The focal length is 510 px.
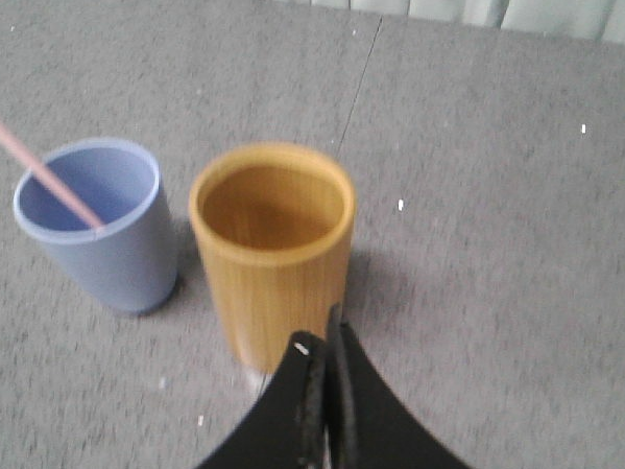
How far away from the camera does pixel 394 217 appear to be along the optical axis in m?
0.417

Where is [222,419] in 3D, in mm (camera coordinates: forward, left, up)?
(314, 54, -112)

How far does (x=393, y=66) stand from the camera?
55.1cm

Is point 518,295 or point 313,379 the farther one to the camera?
point 518,295

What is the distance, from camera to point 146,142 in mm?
471

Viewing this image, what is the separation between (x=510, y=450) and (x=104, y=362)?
0.256 metres

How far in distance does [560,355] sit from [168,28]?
1.706ft

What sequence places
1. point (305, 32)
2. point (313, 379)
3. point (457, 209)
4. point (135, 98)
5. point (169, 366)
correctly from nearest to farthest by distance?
point (313, 379)
point (169, 366)
point (457, 209)
point (135, 98)
point (305, 32)

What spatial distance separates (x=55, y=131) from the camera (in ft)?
1.576

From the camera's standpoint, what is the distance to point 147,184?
0.315 meters

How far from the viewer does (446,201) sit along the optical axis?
0.428 metres

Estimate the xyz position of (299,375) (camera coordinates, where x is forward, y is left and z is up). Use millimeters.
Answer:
(91, 2, -25)

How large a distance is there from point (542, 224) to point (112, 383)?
33.8 centimetres

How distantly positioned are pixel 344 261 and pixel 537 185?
0.255 metres

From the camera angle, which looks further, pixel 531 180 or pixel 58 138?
pixel 58 138

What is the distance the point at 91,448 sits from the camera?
0.304 m

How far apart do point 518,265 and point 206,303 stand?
232 millimetres

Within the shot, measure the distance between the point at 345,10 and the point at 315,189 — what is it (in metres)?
0.420

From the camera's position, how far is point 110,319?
357 mm

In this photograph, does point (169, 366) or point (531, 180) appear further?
point (531, 180)

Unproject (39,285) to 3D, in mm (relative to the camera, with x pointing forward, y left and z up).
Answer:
(374, 197, -37)

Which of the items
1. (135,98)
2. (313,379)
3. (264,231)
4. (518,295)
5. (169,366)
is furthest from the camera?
(135,98)

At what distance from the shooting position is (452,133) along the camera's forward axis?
483 mm
